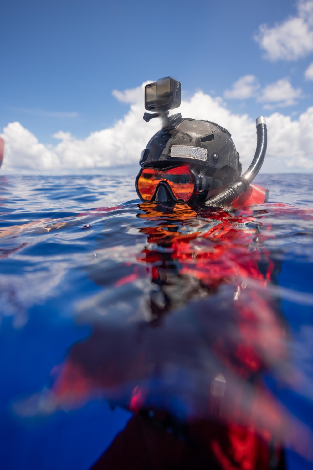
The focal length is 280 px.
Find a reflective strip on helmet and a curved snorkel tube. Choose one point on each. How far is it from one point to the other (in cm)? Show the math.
Reflective strip on helmet: at (188, 152), depth ≈ 61.3 cm
Curved snorkel tube: at (248, 174), depth ≈ 67.2 cm
Difference in the image plane ≈ 15.6 cm
Depth difference = 67.2 - 61.3 = 5.9 cm
Distance = √(difference in the image plane² + depth difference²) = √(15.6² + 5.9²) = 16.7 cm
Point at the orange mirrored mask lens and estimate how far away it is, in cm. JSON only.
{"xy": [168, 176], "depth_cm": 63.7}
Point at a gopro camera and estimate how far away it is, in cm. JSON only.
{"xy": [162, 94], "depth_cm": 64.1}
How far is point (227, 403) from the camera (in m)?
0.229
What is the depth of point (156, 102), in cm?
65.4
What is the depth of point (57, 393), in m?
0.243
